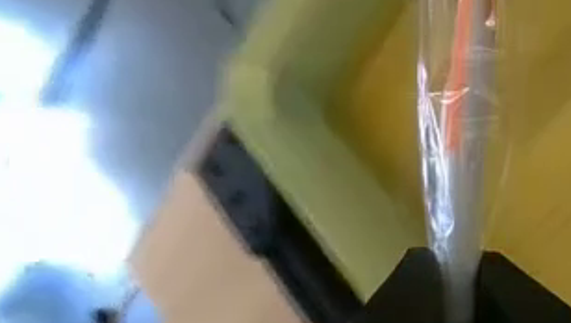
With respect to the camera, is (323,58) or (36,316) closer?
(323,58)

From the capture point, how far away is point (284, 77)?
25.7 centimetres

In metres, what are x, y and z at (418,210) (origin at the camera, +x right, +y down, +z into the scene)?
(0.054, 0.020, 0.239)

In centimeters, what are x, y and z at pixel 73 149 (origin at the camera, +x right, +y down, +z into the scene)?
(-65.2, -3.5, 204.8)

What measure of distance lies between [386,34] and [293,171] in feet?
0.23

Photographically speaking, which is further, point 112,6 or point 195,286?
point 112,6

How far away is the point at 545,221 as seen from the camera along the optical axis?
0.21 meters

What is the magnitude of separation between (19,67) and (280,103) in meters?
2.19

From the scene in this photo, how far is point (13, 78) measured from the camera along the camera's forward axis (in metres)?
2.27

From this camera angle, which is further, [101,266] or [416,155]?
[101,266]

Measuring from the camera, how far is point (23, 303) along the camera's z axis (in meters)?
2.31

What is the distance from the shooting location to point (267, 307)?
0.30m

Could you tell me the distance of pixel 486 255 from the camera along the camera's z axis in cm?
9.9

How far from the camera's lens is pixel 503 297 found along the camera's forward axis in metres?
0.08

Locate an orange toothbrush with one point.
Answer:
(455, 67)

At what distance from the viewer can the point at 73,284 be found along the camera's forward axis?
6.856ft

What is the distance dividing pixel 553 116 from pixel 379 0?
85mm
